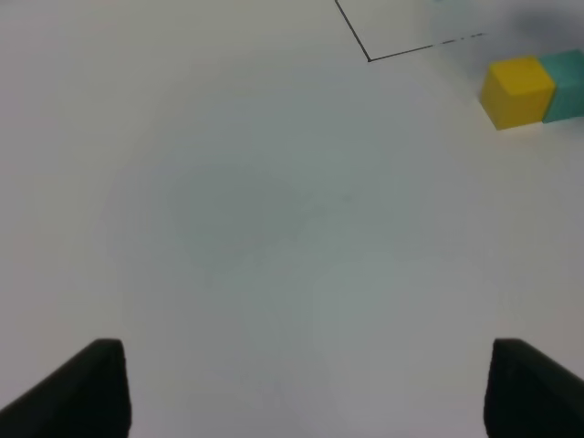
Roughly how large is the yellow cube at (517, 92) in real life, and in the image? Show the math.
Physical size ≈ 4.5 cm
Endpoints: (511, 59), (524, 124)
Apparent size = √((524 − 511)² + (124 − 59)²) = 66 px
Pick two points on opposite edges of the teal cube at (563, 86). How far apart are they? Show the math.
Physical size ≈ 4.4 cm
Endpoints: (561, 53), (565, 118)
Apparent size = √((565 − 561)² + (118 − 53)²) = 65 px
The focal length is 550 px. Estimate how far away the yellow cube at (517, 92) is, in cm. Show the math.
Depth = focal length × physical size ÷ apparent size = 550 × 4.5 ÷ 66 = 37.5 cm
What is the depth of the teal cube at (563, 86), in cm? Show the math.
Depth = focal length × physical size ÷ apparent size = 550 × 4.4 ÷ 65 = 37.2 cm
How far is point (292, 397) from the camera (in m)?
0.265
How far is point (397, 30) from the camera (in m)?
0.458
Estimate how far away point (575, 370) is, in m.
0.265
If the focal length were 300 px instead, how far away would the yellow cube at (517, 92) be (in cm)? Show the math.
Depth = focal length × physical size ÷ apparent size = 300 × 4.5 ÷ 66 = 20.5 cm
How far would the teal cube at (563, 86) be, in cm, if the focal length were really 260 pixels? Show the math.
Depth = focal length × physical size ÷ apparent size = 260 × 4.4 ÷ 65 = 17.6 cm
